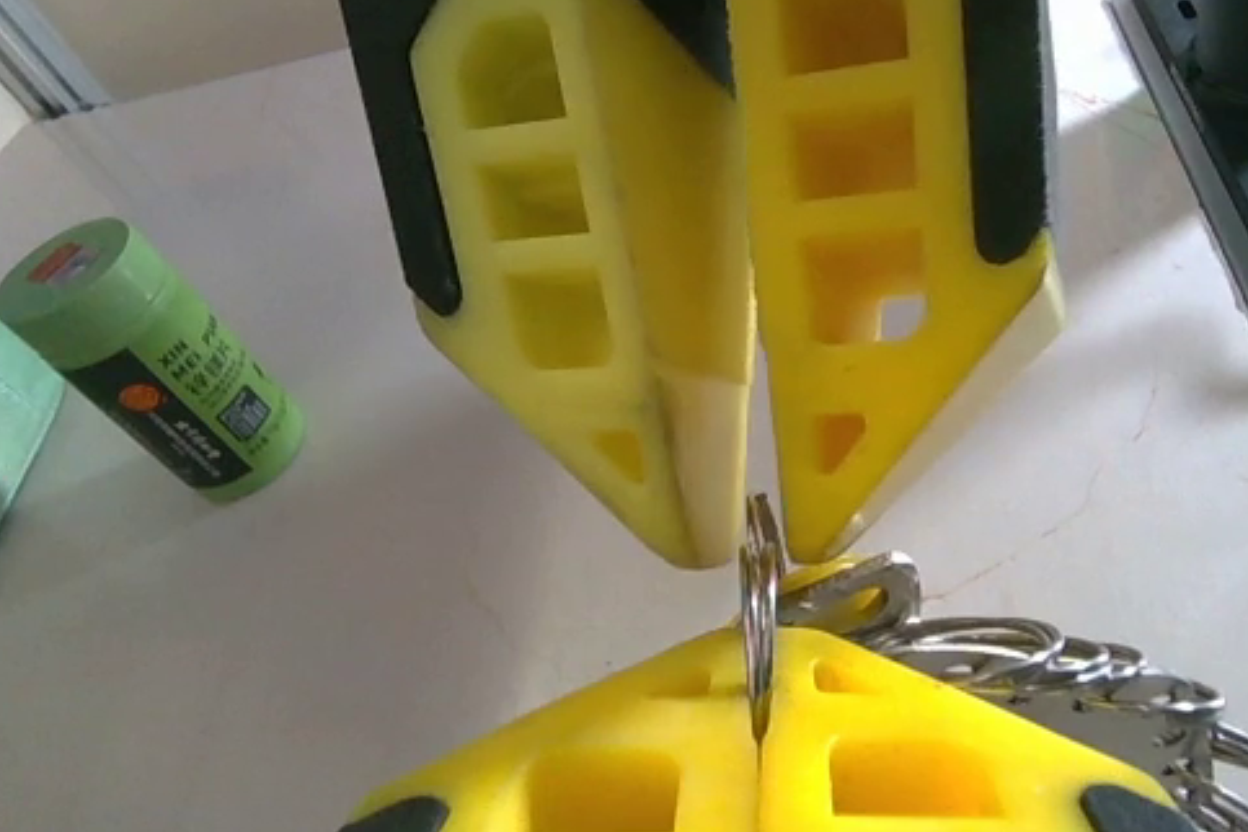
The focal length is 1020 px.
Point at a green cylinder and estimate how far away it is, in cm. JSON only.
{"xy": [94, 298], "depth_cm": 32.7}
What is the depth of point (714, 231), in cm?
11.6
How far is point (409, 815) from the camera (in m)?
0.064
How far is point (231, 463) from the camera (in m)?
0.381
